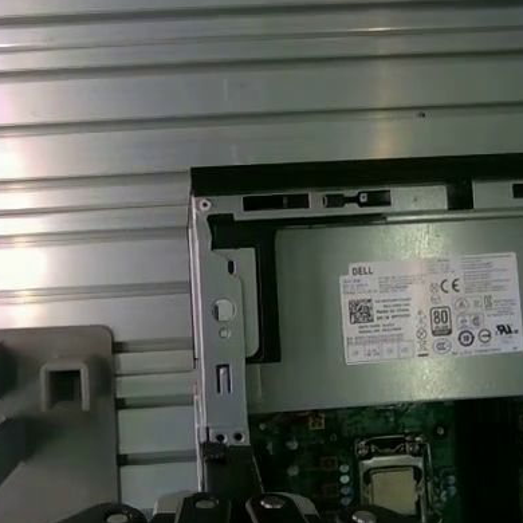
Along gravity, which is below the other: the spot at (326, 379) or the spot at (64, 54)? It's the spot at (64, 54).
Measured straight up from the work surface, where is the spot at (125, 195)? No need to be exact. Its height is 0 cm.
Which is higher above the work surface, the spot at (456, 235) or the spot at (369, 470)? It's the spot at (456, 235).
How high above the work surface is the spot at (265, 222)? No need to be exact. Its height is 17 cm.
